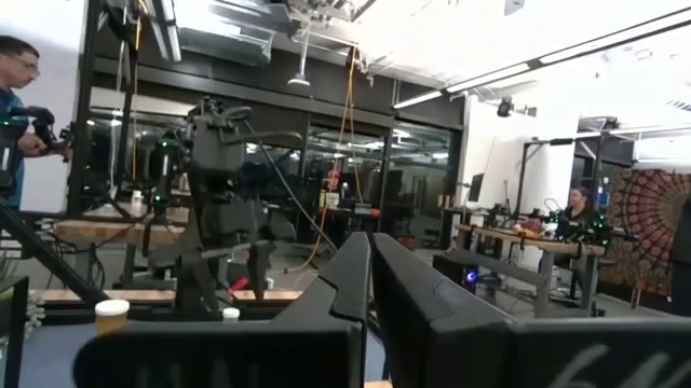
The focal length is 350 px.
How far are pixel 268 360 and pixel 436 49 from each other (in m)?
3.30

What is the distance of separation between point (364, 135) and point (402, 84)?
2.071ft

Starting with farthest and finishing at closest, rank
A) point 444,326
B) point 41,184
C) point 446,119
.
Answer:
1. point 446,119
2. point 41,184
3. point 444,326

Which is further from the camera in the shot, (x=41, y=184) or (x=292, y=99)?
(x=292, y=99)

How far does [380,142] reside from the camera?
317.1 centimetres

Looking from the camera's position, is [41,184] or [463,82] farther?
[463,82]

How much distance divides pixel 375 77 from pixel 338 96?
1.325 ft

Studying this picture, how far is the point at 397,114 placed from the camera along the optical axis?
10.599 ft

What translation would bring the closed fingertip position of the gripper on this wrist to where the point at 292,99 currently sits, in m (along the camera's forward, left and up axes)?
(2.990, 0.477, 0.828)

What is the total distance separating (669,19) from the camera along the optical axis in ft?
7.67

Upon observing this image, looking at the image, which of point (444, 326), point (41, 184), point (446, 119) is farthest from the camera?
point (446, 119)

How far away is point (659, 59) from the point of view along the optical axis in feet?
9.00

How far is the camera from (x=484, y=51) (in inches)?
118.01

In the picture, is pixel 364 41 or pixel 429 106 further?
pixel 429 106

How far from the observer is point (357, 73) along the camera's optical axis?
322.0 cm

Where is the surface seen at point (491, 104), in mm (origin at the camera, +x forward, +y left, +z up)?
(3265, -1378, 816)

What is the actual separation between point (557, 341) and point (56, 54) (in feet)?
8.30

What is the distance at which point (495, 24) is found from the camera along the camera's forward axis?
2.69 metres

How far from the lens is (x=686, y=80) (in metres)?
2.73

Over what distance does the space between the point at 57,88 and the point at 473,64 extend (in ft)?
10.07

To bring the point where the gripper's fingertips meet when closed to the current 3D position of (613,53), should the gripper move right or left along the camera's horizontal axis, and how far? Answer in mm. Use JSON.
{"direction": "right", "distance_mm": 2129}

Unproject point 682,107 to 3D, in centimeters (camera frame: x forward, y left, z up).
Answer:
(288.8, -281.7, 69.7)

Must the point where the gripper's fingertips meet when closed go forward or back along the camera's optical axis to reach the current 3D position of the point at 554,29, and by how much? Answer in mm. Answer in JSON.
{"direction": "forward", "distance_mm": 2532}

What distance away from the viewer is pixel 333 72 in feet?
10.46

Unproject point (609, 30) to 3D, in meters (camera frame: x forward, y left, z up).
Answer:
(2.562, -1.961, 1.188)

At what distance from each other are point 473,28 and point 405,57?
598 millimetres

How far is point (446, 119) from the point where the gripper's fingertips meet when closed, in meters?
3.44
